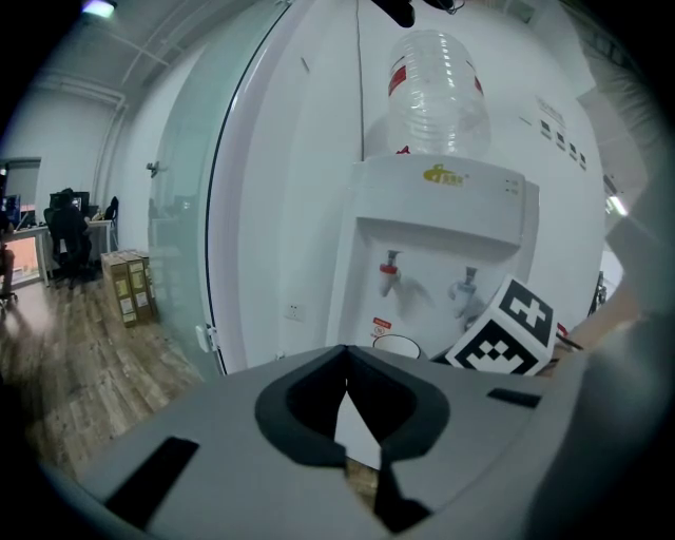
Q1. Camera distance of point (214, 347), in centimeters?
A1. 39.1 centimeters.

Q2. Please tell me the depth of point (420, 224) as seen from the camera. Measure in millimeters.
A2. The depth is 203 millimeters.

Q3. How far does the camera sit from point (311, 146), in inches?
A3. 19.9 inches or so.

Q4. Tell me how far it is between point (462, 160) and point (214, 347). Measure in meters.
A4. Close to 0.720 meters.

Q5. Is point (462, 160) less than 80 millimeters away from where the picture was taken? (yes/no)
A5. no

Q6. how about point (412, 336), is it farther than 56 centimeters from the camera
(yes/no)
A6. no

